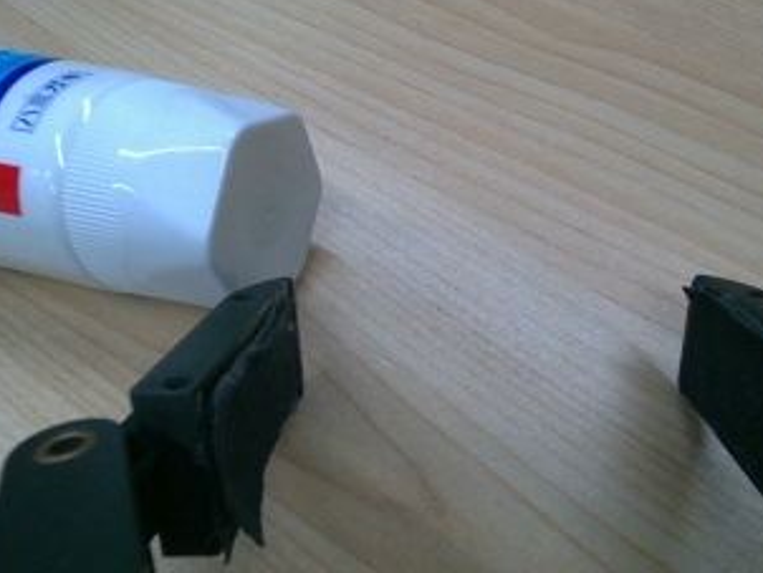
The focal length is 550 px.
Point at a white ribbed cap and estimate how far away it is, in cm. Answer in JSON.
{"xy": [193, 177], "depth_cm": 8.1}
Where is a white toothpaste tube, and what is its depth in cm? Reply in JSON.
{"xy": [114, 180], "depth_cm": 8.2}
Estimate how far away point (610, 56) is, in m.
0.154
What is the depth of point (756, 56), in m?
0.155
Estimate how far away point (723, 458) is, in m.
0.100
